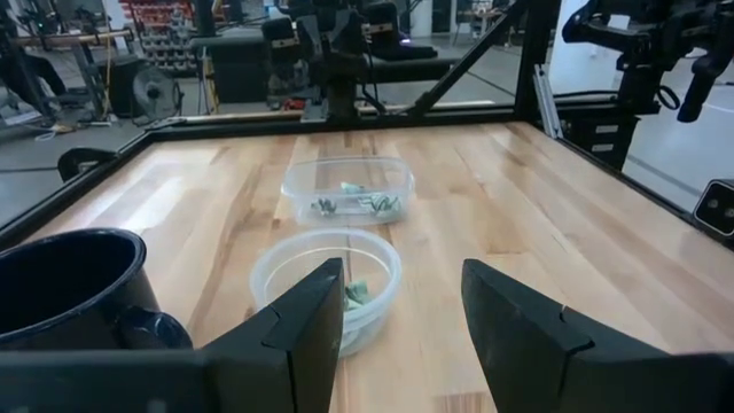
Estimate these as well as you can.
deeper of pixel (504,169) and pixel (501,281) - pixel (504,169)
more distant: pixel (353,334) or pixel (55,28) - pixel (55,28)
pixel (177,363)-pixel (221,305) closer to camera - pixel (177,363)
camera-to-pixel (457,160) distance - 0.508 metres
